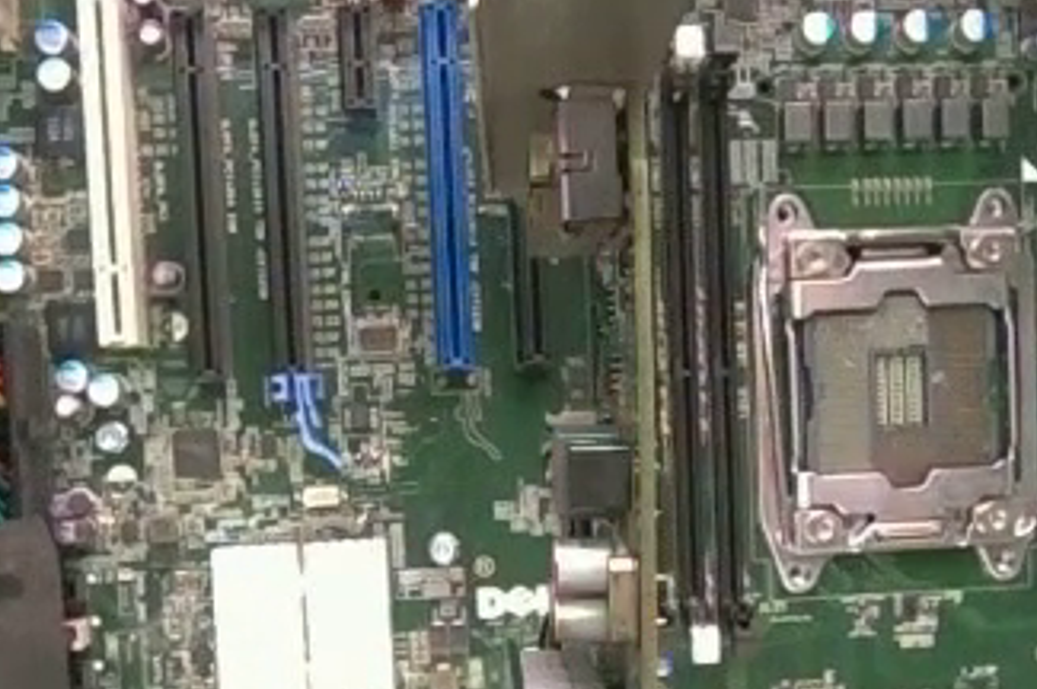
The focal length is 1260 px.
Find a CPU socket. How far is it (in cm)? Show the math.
Pixel: (891, 330)
Edges: (890, 230), (903, 545)
Apparent size = √((903 − 890)² + (545 − 230)²) = 315 px
Actual size ≈ 8.2 cm
Distance = focal length × actual size / apparent size = 1260 × 8.2 / 315 = 32.8 cm
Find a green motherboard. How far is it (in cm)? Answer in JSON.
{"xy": [920, 687], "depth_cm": 33.7}
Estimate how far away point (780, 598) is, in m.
0.33
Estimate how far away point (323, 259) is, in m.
0.32
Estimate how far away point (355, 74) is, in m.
0.31
